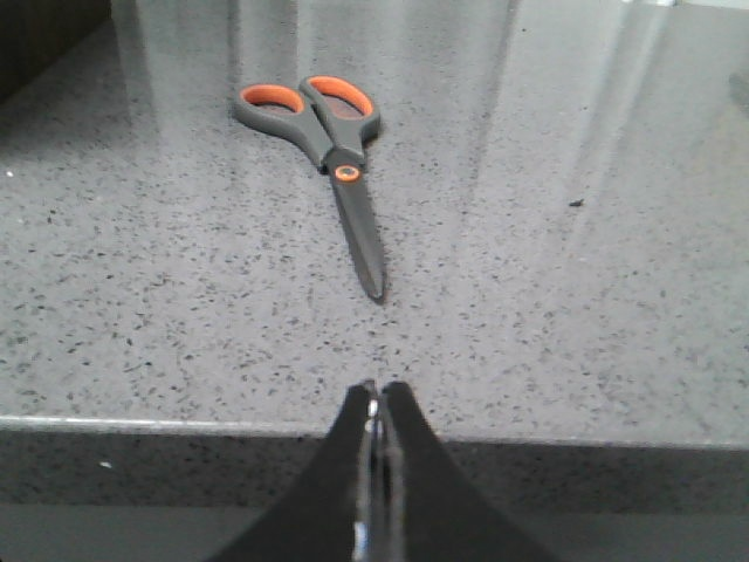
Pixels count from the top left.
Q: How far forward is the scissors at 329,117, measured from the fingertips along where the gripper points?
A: 21.6 cm
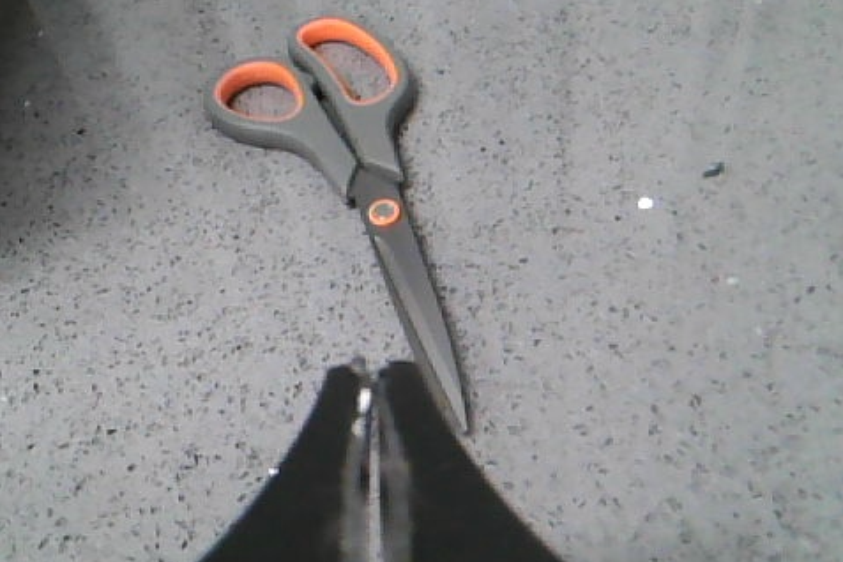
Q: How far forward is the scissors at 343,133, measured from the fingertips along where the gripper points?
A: 21.5 cm
